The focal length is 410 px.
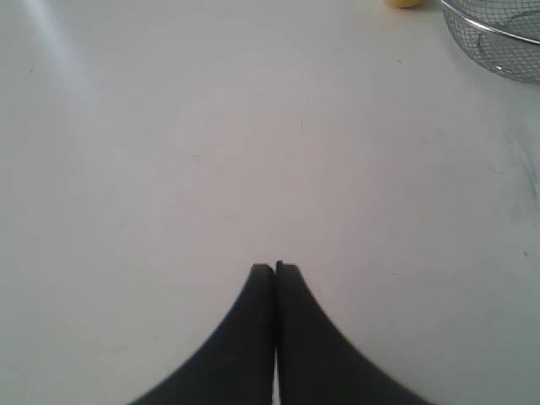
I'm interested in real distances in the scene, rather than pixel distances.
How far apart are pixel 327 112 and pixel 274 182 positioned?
0.087m

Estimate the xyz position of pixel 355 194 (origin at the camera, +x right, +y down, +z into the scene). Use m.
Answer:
(0.058, 0.007, 0.277)

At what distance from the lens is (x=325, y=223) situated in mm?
263

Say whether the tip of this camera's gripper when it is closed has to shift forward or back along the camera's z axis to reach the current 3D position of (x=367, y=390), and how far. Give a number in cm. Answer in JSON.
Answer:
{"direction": "back", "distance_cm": 5.8}

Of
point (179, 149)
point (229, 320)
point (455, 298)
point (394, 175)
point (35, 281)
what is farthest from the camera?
point (179, 149)

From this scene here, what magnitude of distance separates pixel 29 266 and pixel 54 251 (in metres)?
0.016

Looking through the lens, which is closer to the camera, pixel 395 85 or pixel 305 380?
pixel 305 380

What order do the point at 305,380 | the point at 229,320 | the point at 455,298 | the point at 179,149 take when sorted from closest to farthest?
the point at 305,380 → the point at 229,320 → the point at 455,298 → the point at 179,149

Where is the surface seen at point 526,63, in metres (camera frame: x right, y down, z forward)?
(0.212, -0.099, 0.345)

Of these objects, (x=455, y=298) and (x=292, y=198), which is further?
(x=292, y=198)

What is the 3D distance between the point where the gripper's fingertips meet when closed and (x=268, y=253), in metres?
0.132

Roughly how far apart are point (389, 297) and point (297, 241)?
6.2 cm

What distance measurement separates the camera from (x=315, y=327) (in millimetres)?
83

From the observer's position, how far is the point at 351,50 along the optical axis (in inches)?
15.67

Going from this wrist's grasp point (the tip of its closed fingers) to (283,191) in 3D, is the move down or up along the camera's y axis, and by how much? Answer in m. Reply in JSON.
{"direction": "up", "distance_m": 0.027}

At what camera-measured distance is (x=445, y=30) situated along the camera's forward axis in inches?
15.91

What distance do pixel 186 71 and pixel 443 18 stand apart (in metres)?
0.259

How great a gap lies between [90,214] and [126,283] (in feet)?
0.217

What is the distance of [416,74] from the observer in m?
0.363

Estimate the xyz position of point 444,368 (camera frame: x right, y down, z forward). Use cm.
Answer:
(8.4, 8.8, 20.0)

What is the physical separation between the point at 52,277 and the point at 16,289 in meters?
0.021

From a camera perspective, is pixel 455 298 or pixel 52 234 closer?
pixel 455 298

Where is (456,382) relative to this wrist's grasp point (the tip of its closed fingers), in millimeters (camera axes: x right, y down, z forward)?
(86, 60, 75)

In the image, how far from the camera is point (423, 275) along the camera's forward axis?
23.3cm

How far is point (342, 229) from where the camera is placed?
0.849ft

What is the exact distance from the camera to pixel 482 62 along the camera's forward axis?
1.127 feet

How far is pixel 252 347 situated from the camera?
0.076 m
